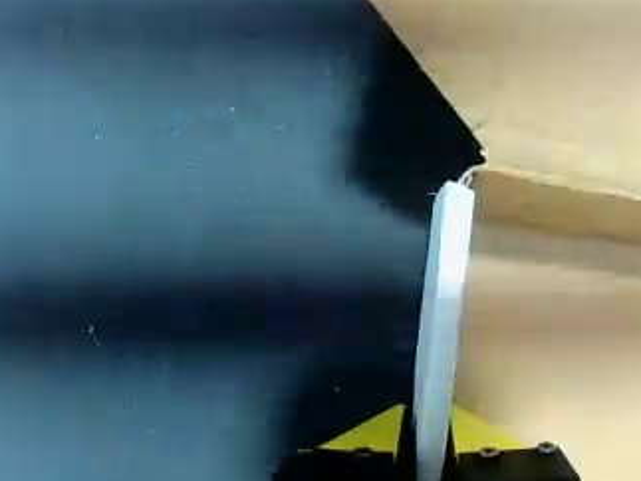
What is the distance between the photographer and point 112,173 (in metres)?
0.12

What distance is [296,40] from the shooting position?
0.381 ft

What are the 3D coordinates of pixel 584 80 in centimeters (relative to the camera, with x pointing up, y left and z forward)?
(5.1, -7.7, 10.3)

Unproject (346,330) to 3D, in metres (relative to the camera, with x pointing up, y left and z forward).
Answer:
(-0.024, -0.006, 0.111)

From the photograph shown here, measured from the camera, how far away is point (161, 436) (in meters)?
0.12

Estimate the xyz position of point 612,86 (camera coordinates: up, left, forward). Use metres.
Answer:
(0.050, -0.087, 0.101)

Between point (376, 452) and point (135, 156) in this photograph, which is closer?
point (376, 452)

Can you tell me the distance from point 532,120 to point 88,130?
0.14 m

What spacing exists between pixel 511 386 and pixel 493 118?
76mm

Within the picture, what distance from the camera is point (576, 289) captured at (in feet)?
0.33

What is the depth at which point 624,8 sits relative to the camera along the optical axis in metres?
0.10

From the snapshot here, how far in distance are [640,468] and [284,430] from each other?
0.380 ft

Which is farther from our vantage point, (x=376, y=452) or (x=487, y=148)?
(x=487, y=148)

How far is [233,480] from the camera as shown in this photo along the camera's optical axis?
0.12 metres

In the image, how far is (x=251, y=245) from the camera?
0.379ft

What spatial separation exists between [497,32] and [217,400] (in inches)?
5.41

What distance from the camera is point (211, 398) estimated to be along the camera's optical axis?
0.12 metres

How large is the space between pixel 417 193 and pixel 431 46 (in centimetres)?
4.4

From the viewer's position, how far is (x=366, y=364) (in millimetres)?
110

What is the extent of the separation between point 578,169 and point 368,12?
79 mm
